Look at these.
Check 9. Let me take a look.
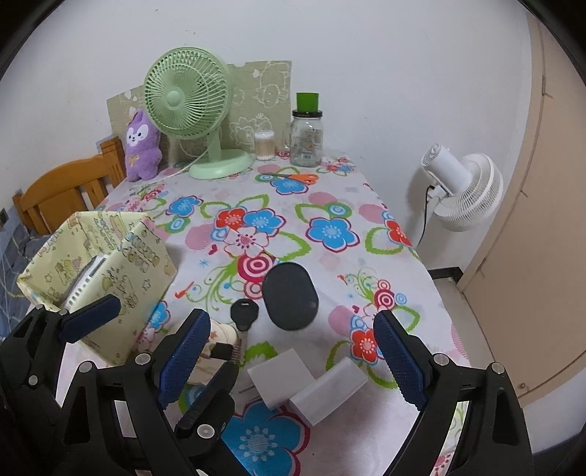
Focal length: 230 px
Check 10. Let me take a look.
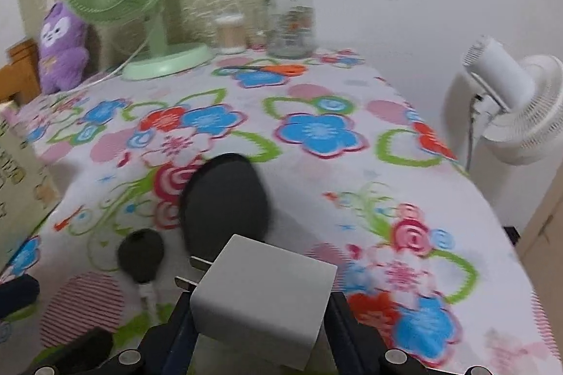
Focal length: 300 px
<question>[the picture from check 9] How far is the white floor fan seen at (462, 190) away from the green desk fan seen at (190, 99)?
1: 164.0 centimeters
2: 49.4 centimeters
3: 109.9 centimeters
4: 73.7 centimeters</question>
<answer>4</answer>
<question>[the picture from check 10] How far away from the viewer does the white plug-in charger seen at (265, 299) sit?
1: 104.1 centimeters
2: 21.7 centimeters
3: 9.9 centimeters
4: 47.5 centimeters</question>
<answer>3</answer>
